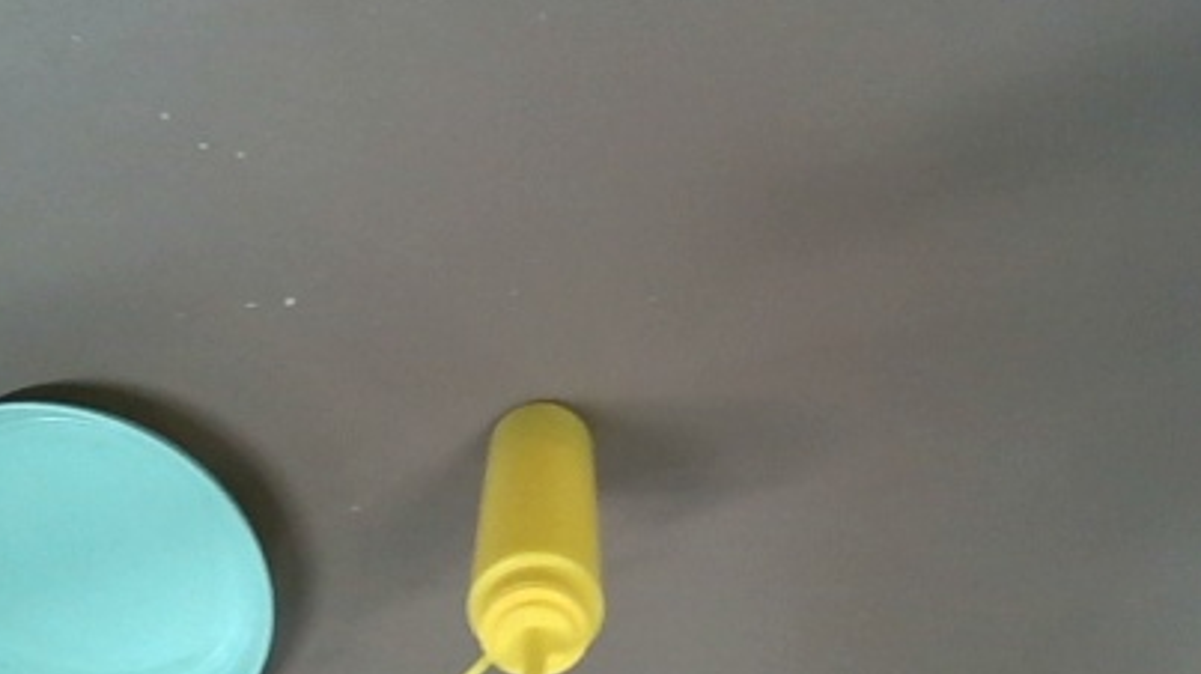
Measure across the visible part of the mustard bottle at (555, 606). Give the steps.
Physical size ≈ 5.1 cm
Opposite edges: (468, 576), (603, 623)
Apparent size = √((603 - 468)² + (623 - 576)²) = 143 px
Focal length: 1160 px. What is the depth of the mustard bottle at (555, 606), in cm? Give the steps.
Depth = focal length × physical size / apparent size = 1160 × 5.1 / 143 = 41.4 cm
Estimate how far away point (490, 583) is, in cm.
40.8
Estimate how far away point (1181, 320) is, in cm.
51.1
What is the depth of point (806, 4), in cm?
46.9
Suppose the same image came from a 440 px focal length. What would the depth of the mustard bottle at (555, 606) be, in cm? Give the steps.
Depth = focal length × physical size / apparent size = 440 × 5.1 / 143 = 15.7 cm
